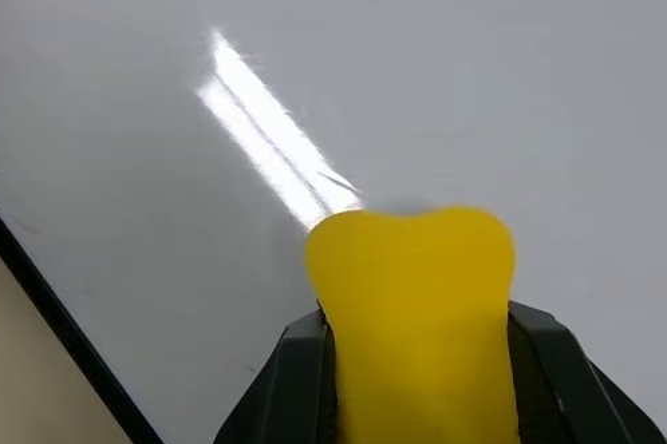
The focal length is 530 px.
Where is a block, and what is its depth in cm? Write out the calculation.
Position in the image: (411, 359)
Edges: (341, 411), (515, 398)
Span in pixels = √((515 - 341)² + (411 - 398)²) = 174 px
Actual span ≈ 2.7 cm
Distance = focal length · actual span / span in pixels = 530 · 2.7 / 174 = 8.2 cm
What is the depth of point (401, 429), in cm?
7.8
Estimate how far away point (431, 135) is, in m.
0.118
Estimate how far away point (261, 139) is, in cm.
11.6
